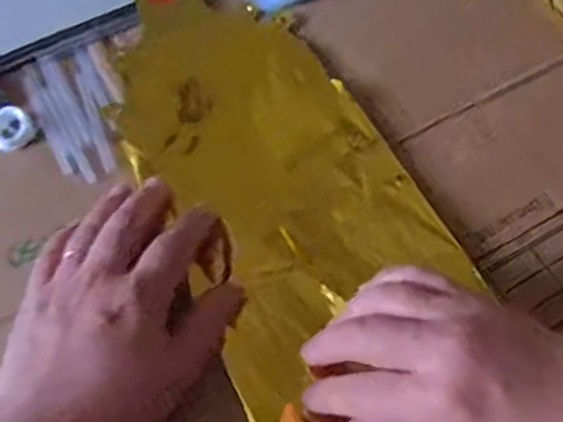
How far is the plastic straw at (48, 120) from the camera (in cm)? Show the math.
Opposite edges: (32, 66), (66, 174)
True size ~ 7.0 cm
Size in pixels = sqrt((66 - 32)**2 + (174 - 66)**2) = 113 px
Focal length ~ 640 px
Depth = focal length * true size / size in pixels = 640 * 7.0 / 113 = 39.6 cm
